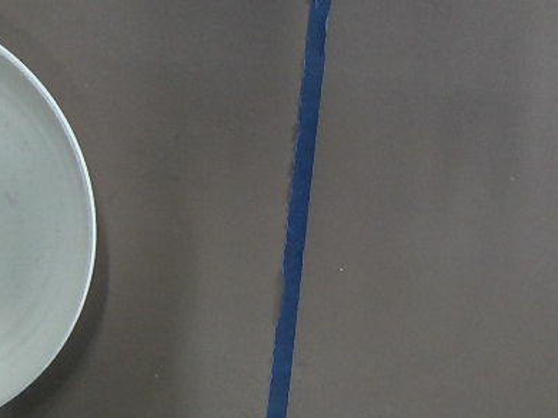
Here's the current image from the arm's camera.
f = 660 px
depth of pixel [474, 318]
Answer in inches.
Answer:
13.1in from the camera.
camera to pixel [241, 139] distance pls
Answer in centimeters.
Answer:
Looks like 32.7cm.
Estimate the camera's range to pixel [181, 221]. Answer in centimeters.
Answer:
It's roughly 33.2cm from the lens.
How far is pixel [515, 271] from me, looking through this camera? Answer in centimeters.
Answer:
It's roughly 32.9cm from the lens.
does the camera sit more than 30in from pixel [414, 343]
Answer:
nope
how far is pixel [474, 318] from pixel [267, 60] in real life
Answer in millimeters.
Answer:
Roughly 166mm.
